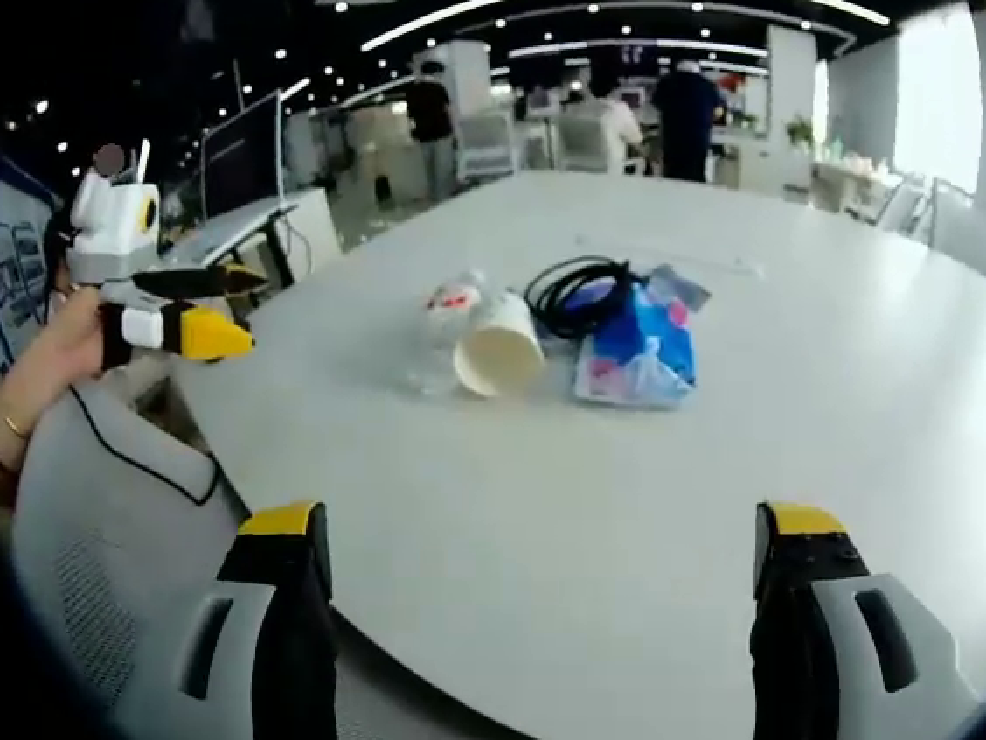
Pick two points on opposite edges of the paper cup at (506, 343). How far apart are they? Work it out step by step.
Actual size ≈ 6.8 cm
Edge pixels: (455, 359), (535, 335)
Apparent size = √((535 − 455)² + (359 − 335)²) = 84 px
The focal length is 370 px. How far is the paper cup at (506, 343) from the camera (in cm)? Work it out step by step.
Distance = focal length × actual size ÷ apparent size = 370 × 6.8 ÷ 84 = 30.0 cm
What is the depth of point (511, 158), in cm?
248.7
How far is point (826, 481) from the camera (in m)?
0.202
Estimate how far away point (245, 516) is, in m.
0.213
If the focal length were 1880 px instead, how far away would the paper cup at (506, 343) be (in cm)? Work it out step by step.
Distance = focal length × actual size ÷ apparent size = 1880 × 6.8 ÷ 84 = 152.2 cm
